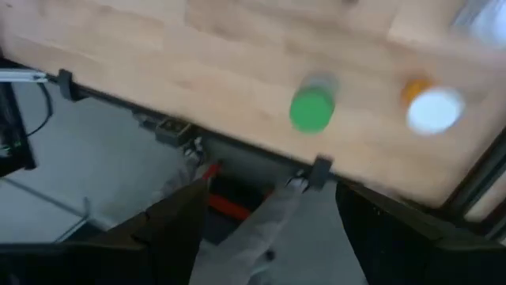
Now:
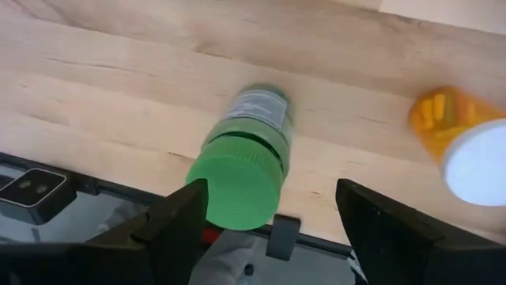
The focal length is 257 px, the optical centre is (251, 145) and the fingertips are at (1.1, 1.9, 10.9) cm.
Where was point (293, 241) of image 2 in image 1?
[326, 177]
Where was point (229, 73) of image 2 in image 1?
[302, 66]
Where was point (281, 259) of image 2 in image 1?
[316, 189]
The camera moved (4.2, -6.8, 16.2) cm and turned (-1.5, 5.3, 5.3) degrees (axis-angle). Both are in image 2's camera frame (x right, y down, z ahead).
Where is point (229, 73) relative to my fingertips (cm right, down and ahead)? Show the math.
Same point in image 1: (302, 66)
Lens distortion: small
Corrected for the turn = (302, 66) rotated by (1.5, -5.3, -5.3) degrees = (270, 56)
Shift in x = 270 - 229 = 41 px
Pixels from centre = 270 - 251 = 19 px
Depth = (focal length · move right - pixels from centre · move ahead) / shift = (257 · 4.2 - 19 · 16.2) / 41 = (1079.4 - 307.8) / 41 = 771.6 / 41 = 18.8 cm
Right of the camera = (x - centre x) · depth / focal length = (229 - 251) · 18.8 / 257 = -1.6 cm
Down from the camera = (y - centre y) · depth / focal length = (73 - 145) · 18.8 / 257 = -5.3 cm
Offset = (right, down, depth) - fingertips = (-1.6, -5.3, 18.8) - (1.1, 1.9, 10.9) = (-2.7, -7.2, 7.9) cm
Is that point where the fingertips would close? no
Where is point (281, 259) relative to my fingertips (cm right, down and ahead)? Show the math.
Same point in image 1: (316, 189)
Lens distortion: small
Corrected for the turn = (316, 189) rotated by (1.5, -5.3, -5.3) degrees = (294, 176)
Shift in y = 176 - 259 = -83 px
Pixels from centre = 176 - 145 = 31 px
Depth = (focal length · move down - pixels from centre · move ahead) / shift = (257 · (-6.8) - 31 · 16.2) / (-83) = (-1747.6 - 502.2) / (-83) = -2249.8 / (-83) = 27.1 cm
Right of the camera = (x - centre x) · depth / focal length = (281 - 251) · 27.1 / 257 = 3.2 cm
Down from the camera = (y - centre y) · depth / focal length = (259 - 145) · 27.1 / 257 = 12.0 cm
Offset = (right, down, depth) - fingertips = (3.2, 12.0, 27.1) - (1.1, 1.9, 10.9) = (2.1, 10.1, 16.2) cm
Is that point where the fingertips would close? no
